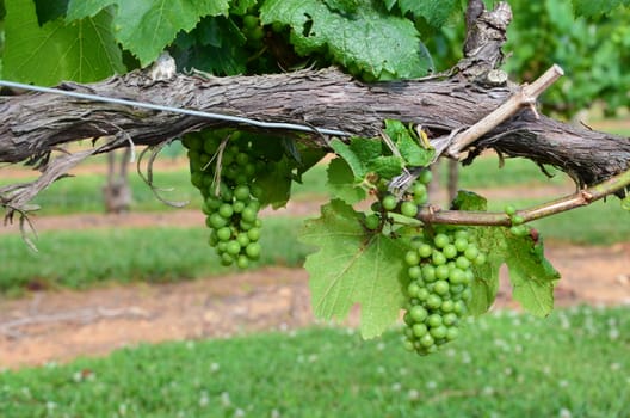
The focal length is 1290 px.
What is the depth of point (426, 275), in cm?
104.3
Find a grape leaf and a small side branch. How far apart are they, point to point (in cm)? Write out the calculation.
Grape leaf: pixel (353, 269), depth ≈ 108.3 cm
Small side branch: pixel (506, 110), depth ≈ 100.4 cm
Difference across the image ≈ 17.2 cm
Depth difference = 108.3 - 100.4 = 7.9 cm
Straight-line distance = √(difference across the image² + depth difference²) = √(17.2² + 7.9²) = 18.9 cm
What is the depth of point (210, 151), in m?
1.062
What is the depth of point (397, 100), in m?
1.015
